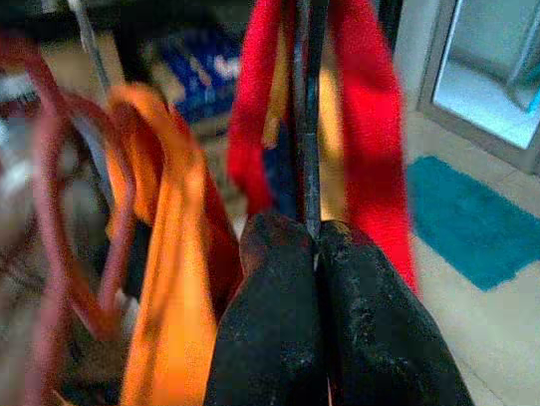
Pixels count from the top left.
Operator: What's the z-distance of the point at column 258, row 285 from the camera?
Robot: around 6.8 centimetres
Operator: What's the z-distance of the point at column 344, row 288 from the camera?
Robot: around 6.8 centimetres
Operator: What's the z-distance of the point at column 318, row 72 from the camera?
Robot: around 10.2 centimetres
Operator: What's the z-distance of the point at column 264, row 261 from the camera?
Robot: around 7.4 centimetres
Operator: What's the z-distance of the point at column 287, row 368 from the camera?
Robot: around 5.7 centimetres
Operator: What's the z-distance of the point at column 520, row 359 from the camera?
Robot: around 84.4 centimetres
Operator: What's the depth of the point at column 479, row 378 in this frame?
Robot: around 82.9 centimetres
